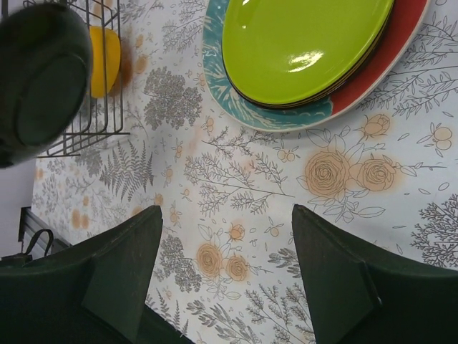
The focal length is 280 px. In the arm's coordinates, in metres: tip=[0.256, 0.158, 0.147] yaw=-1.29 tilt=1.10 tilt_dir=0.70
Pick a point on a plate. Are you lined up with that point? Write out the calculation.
Plate: at (287, 50)
Where the gripper would land, going straight down: (320, 205)
Error right in the image ≈ -0.008 m
Error up in the image ≈ 0.129 m
Image right, in the arm's axes = (cos(yaw), sin(yaw)) = (cos(-1.29), sin(-1.29)) = (0.277, -0.961)
Image up, in the arm's axes = (-sin(yaw), cos(yaw)) = (0.961, 0.277)
Move = error right × image right + error up × image up = -0.008 × (0.277, -0.961) + 0.129 × (0.961, 0.277) = (0.122, 0.043) m
Goal = tip + move = (0.256, 0.158) + (0.122, 0.043) = (0.378, 0.201) m
Distance to move = √(0.122² + 0.043²) = 0.129 m
Lined up (within 0.02 m)? 0.129 ≥ 0.02, so no
